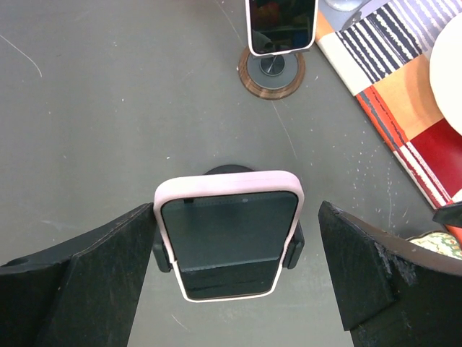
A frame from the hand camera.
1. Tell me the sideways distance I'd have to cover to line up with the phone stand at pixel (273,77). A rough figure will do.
right by 5 cm
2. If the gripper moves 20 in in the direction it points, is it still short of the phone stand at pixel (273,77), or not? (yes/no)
no
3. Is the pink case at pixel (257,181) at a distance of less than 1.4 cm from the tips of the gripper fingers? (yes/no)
no
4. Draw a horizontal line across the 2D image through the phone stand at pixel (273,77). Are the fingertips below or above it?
below
